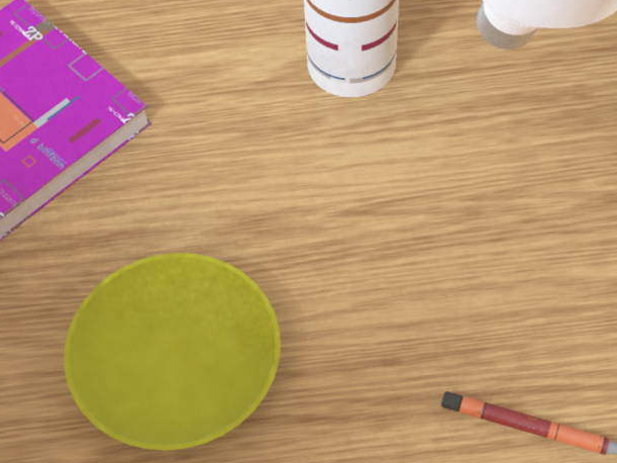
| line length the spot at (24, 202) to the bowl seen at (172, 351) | 0.140 meters |
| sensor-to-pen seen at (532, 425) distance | 0.675 meters |
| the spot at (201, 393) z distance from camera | 0.697 meters |
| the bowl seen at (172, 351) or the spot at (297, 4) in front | the bowl seen at (172, 351) |
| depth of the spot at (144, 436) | 0.672 meters |
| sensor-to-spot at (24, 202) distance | 0.757 meters |
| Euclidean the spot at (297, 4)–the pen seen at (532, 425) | 0.348 meters |
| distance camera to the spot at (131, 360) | 0.709 meters |
